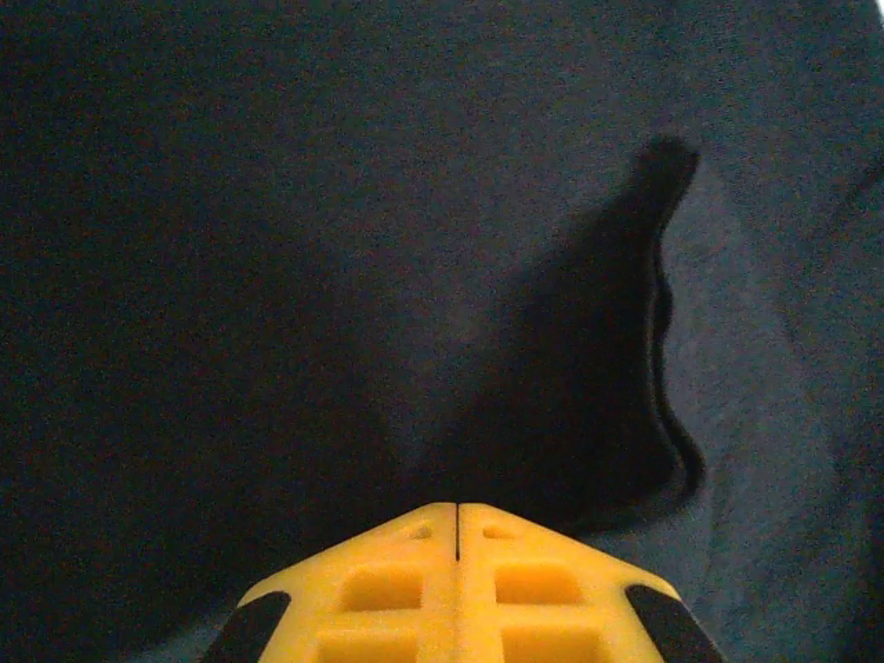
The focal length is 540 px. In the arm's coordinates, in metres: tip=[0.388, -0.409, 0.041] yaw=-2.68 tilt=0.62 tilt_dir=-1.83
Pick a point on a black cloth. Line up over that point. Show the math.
Black cloth: pixel (276, 249)
Going straight down, the gripper lands at: (421, 502)
Error right in the image ≈ -0.027 m
Error up in the image ≈ 0.050 m
Image right, in the arm's axes = (cos(yaw), sin(yaw)) = (cos(-2.68), sin(-2.68)) = (-0.895, -0.445)
Image up, in the arm's axes = (-sin(yaw), cos(yaw)) = (0.445, -0.895)
Move = error right * image right + error up * image up = -0.027 * (-0.895, -0.445) + 0.050 * (0.445, -0.895) = (0.046, -0.033) m
Target = tip + move = (0.388, -0.409) + (0.046, -0.033) = (0.434, -0.442) m
Distance to move = sqrt(0.046^2 + (-0.033)^2) = 0.057 m
Lined up before moving (within 0.02 m)? 0.057 >= 0.02, so no
